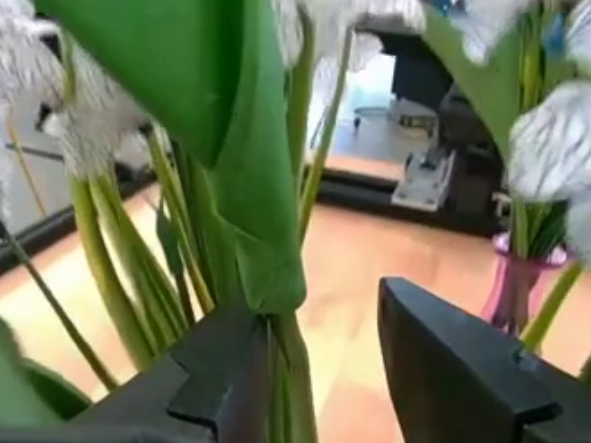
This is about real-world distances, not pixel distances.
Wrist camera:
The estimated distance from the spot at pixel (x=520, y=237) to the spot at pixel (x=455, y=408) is 21.8 cm.
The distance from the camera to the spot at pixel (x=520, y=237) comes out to 27.5 cm.
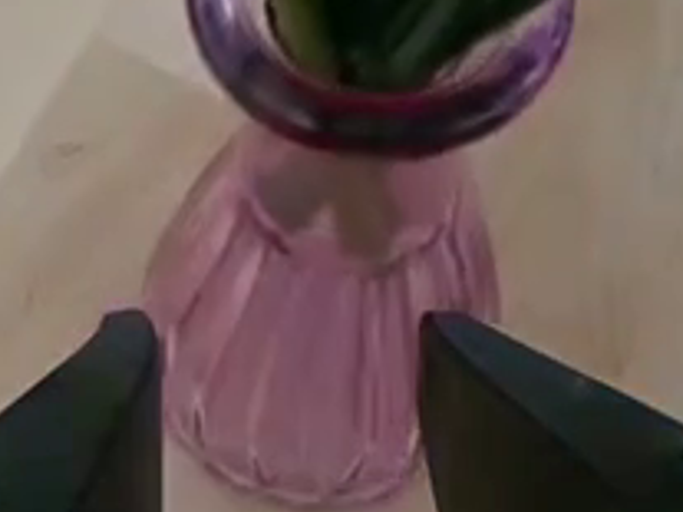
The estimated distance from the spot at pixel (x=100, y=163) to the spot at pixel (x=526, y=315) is 10.1 cm.
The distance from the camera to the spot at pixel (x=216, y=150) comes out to 24.7 cm.
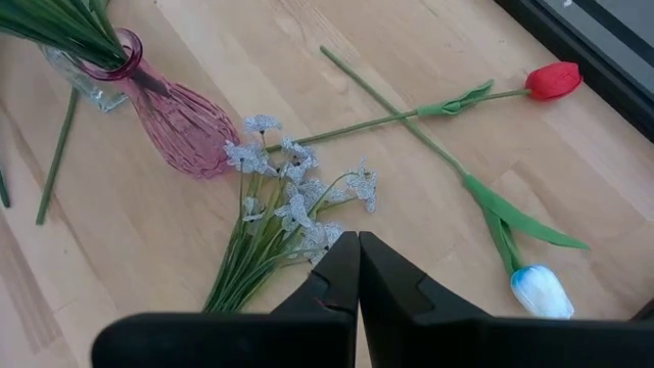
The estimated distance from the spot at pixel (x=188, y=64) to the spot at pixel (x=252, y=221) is 19.2 cm.
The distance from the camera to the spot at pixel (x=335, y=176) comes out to 31.2 cm.
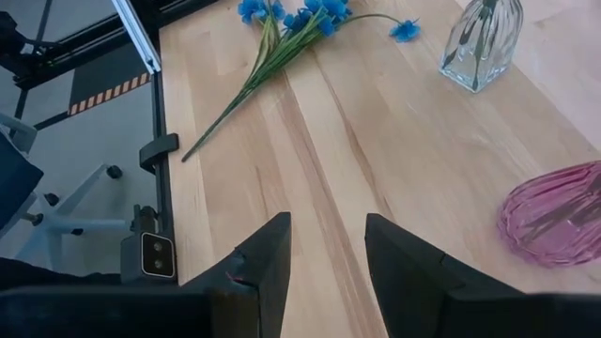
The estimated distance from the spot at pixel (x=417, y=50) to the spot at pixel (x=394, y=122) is 10.6 cm.
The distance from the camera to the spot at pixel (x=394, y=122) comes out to 33.2 cm.
